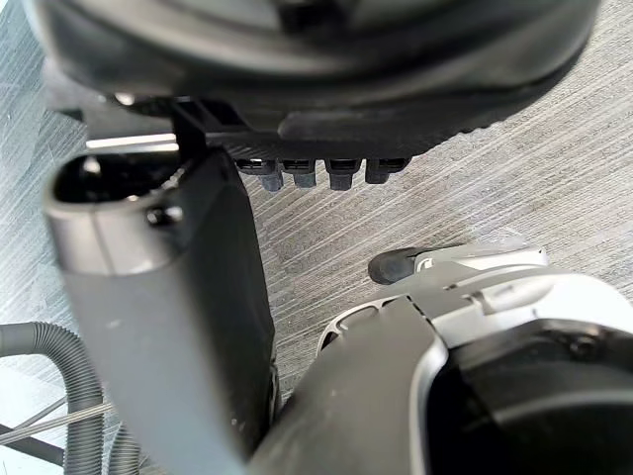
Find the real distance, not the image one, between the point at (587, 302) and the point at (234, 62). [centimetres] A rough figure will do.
10
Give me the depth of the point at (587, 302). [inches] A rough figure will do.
3
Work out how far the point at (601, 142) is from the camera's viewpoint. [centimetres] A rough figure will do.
48
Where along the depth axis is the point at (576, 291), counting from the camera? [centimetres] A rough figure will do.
8
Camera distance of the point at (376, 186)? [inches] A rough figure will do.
24
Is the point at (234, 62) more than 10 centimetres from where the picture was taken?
nope
